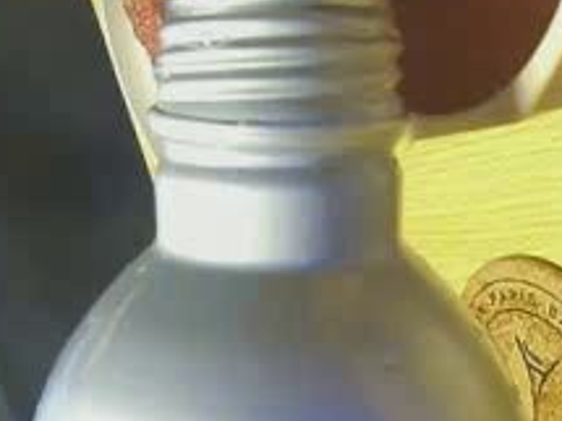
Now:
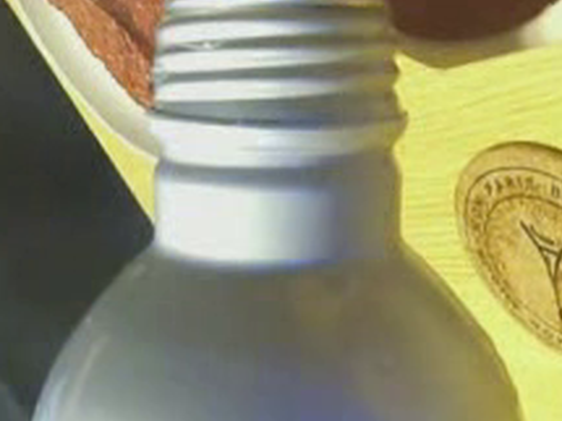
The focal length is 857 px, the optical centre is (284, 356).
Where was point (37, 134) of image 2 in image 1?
[99, 158]
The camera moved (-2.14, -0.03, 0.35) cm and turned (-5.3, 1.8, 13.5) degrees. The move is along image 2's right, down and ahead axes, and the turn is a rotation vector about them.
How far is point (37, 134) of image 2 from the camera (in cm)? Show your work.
In image 1: (99, 158)
Lens distortion: too large to triangulate
Estimated depth ≈ 66.7 cm
